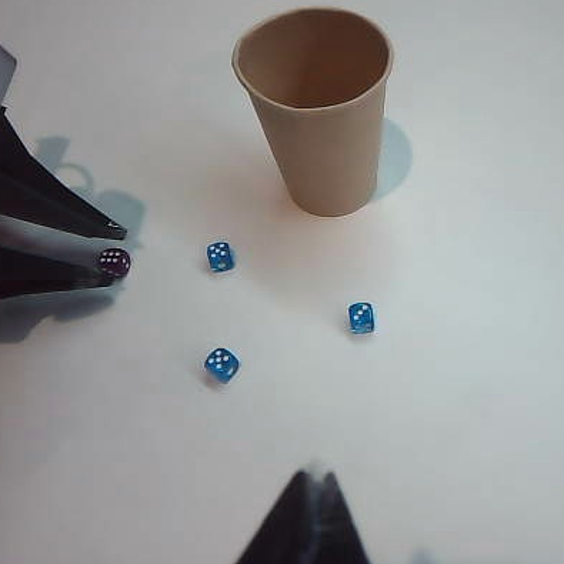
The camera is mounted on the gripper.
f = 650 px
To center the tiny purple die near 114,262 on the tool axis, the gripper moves 133 mm to the left and 117 mm down.
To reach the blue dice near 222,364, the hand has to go left.
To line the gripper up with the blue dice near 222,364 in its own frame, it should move 66 mm to the left and 135 mm down.
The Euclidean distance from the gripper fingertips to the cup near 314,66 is 284 mm.
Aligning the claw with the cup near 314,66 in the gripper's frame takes 30 mm to the left and 31 mm down.
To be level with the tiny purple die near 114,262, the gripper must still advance 217 mm.
